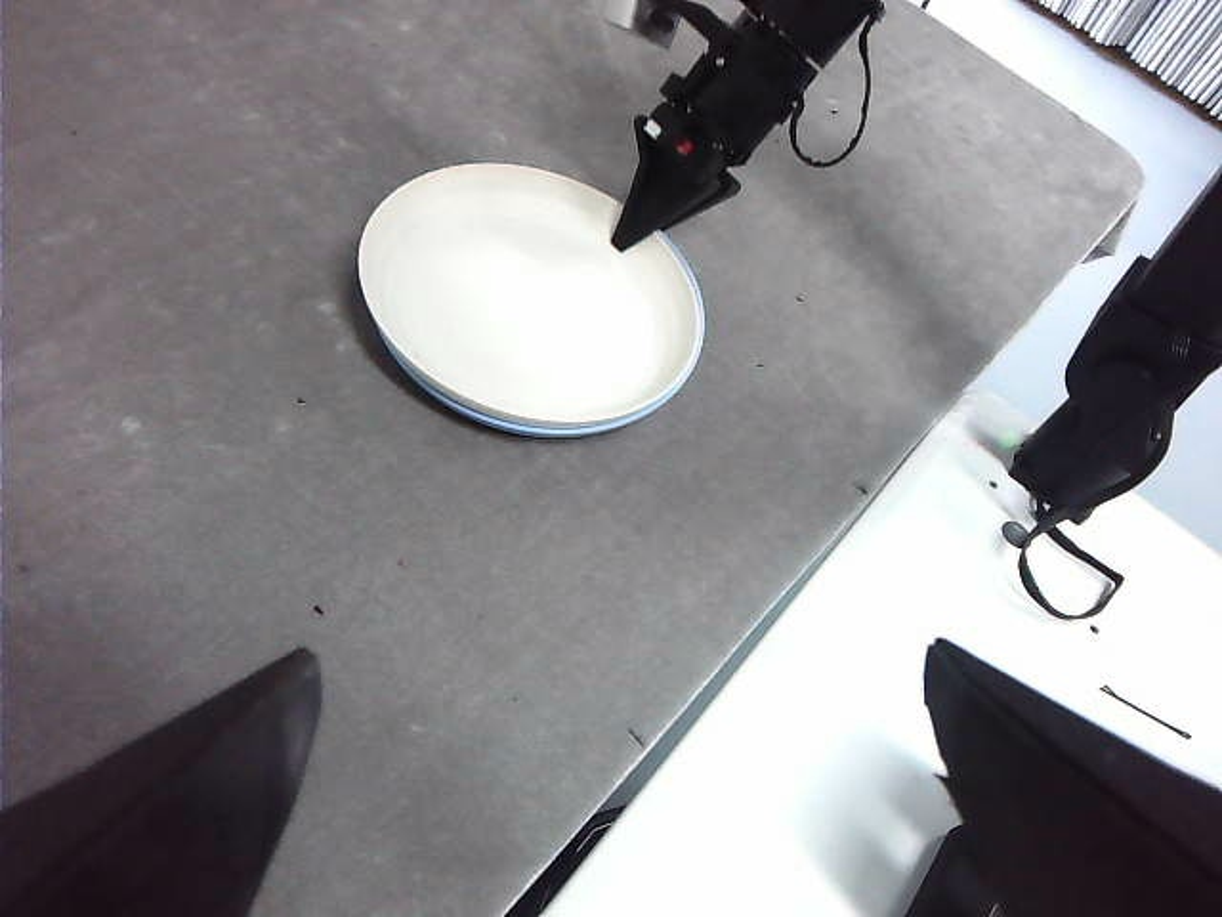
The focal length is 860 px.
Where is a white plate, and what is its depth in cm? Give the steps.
Position in the image: (514, 285)
Endpoints: (361, 235), (694, 368)
Size in the image = sqrt((694 - 361)**2 + (368 - 235)**2) = 359 px
Actual size ~ 20.7 cm
Distance = focal length * actual size / size in the image = 860 * 20.7 / 359 = 49.6 cm
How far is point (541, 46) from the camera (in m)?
0.718
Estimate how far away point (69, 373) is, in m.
0.436
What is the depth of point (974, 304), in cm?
67.5
